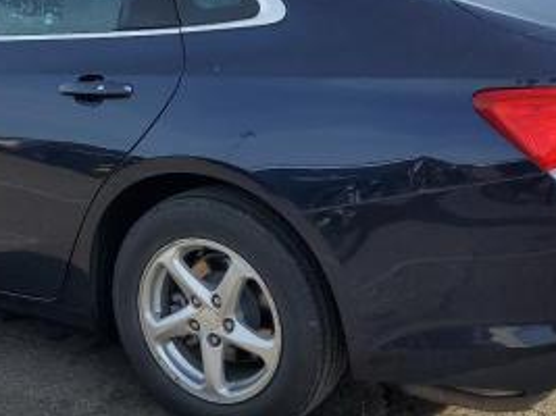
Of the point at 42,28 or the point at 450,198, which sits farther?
the point at 42,28

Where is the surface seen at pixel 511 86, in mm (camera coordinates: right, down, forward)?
(557, -296, 2778)

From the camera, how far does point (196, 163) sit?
3109 mm

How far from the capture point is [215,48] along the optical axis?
10.4ft

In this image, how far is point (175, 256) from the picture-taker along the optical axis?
3277 millimetres

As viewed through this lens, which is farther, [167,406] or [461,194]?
[167,406]

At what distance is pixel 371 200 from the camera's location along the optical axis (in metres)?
2.89

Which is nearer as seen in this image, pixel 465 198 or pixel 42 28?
pixel 465 198

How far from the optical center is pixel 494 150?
277cm

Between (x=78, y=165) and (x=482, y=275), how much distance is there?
124 centimetres

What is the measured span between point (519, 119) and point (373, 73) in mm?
396

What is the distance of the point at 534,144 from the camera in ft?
9.02

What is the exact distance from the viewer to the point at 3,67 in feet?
11.6

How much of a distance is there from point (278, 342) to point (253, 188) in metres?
0.45

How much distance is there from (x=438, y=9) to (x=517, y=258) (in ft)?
2.23

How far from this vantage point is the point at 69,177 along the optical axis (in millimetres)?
3375

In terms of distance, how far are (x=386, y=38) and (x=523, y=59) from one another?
0.36 metres

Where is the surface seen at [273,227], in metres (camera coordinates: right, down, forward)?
(-0.01, 0.05, 3.08)

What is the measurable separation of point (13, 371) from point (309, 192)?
1480 millimetres

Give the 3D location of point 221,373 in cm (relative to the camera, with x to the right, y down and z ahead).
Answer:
(-17, 49, 332)

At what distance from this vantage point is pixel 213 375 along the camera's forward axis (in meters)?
3.33
